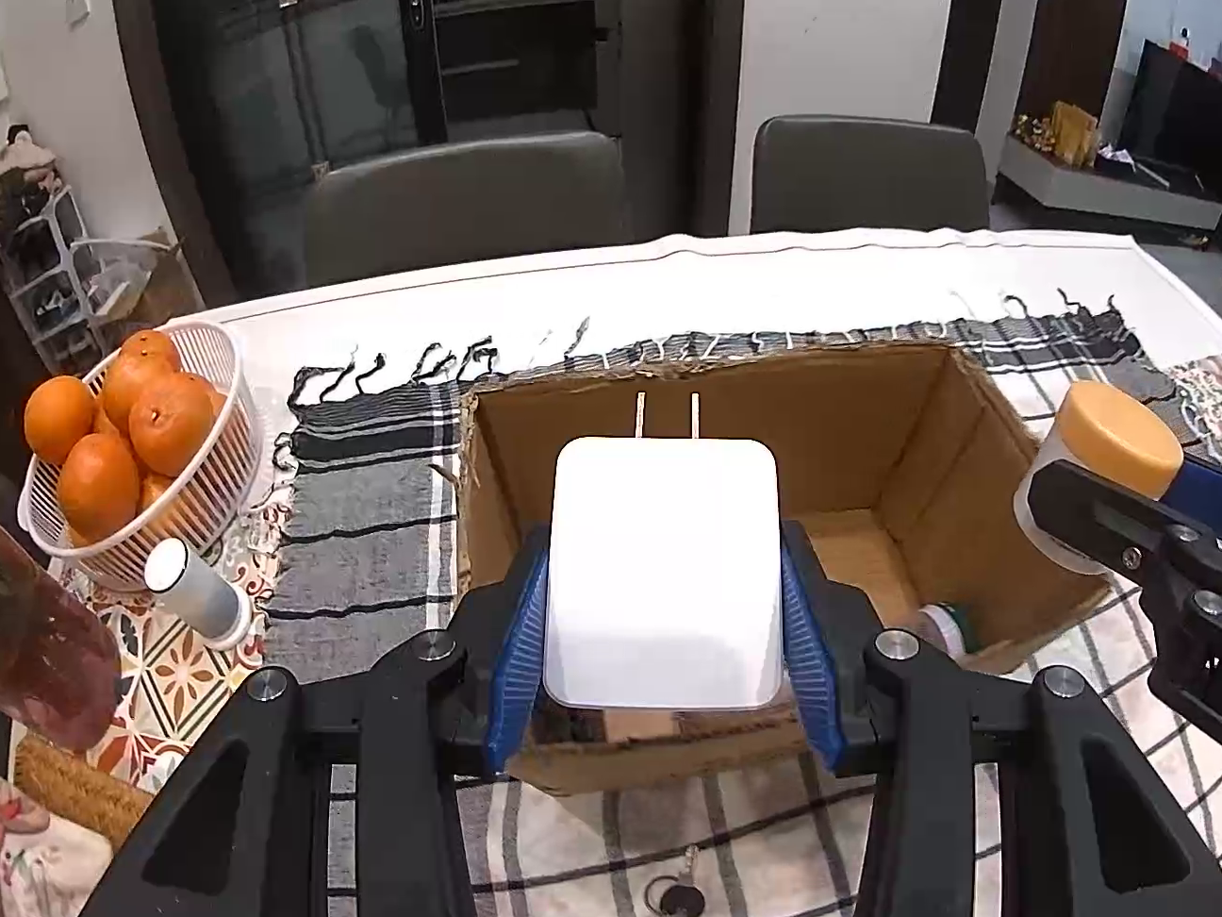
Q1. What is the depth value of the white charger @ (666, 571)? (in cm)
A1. Maybe 10 centimetres.

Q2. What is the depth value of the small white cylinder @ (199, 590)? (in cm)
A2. Maybe 25 centimetres.

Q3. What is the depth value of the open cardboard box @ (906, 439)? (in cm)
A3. Maybe 31 centimetres.

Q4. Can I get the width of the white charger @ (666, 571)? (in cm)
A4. Roughly 4 centimetres.

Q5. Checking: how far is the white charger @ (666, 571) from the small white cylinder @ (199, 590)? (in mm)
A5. Roughly 323 millimetres.

